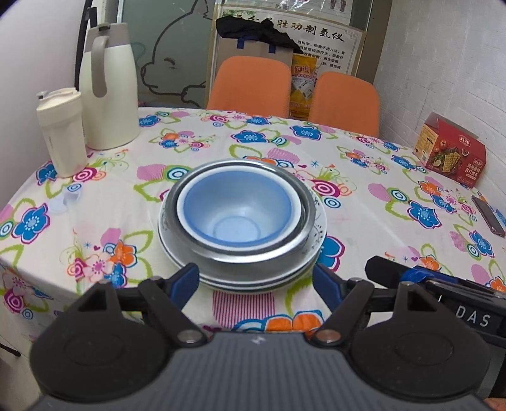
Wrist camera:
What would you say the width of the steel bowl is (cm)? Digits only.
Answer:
14.0
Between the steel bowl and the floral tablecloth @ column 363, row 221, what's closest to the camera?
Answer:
steel bowl
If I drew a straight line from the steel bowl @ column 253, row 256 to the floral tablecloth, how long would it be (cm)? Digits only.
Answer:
22.2
